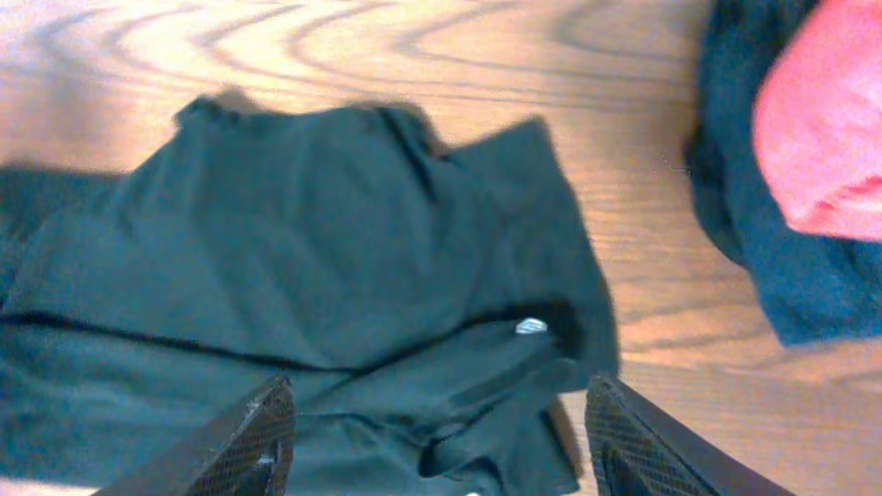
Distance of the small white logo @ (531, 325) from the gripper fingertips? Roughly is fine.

224 millimeters

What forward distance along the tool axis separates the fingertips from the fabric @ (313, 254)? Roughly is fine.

264 millimeters

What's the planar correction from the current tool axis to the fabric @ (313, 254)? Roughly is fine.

105 millimeters to the left, 90 millimeters down

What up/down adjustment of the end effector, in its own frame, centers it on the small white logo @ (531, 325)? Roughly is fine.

107 millimeters down

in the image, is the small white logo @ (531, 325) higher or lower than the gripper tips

higher

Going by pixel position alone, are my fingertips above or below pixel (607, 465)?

above

